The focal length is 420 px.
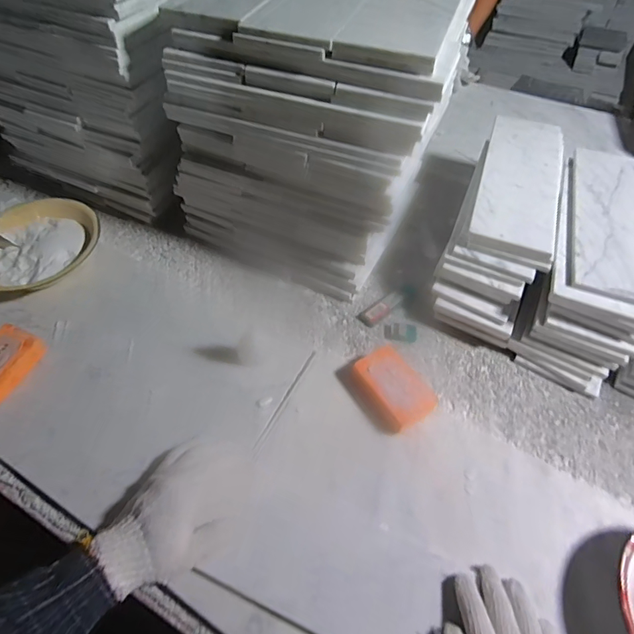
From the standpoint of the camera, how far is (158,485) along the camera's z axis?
429 mm

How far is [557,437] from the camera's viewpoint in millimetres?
532

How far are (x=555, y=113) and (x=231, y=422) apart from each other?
96.3 centimetres

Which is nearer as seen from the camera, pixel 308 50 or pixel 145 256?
pixel 308 50

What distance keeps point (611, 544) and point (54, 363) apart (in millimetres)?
668

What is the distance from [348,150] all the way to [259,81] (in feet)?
0.41

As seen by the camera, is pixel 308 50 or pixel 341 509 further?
pixel 341 509

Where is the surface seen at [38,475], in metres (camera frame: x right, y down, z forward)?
(-0.312, 0.176, 0.480)

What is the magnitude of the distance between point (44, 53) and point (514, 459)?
0.79 meters

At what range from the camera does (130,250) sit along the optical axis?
679mm

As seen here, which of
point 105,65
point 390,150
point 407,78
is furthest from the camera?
point 105,65

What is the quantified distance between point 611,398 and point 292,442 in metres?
0.41

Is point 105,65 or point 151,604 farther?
point 105,65

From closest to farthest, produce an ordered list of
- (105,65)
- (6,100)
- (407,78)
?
(407,78) → (105,65) → (6,100)

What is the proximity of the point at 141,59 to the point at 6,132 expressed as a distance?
35.3 centimetres

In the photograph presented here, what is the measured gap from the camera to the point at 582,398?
562 millimetres

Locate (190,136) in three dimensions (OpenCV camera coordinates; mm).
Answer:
(-170, -241, 542)

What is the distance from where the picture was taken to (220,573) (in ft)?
1.35

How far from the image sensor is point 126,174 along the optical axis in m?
0.63

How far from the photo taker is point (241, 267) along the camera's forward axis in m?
0.67

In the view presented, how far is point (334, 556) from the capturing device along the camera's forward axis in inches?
17.48

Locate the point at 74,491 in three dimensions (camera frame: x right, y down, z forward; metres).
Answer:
(-0.263, 0.187, 0.467)

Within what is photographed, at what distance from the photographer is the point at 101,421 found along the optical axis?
0.51 m
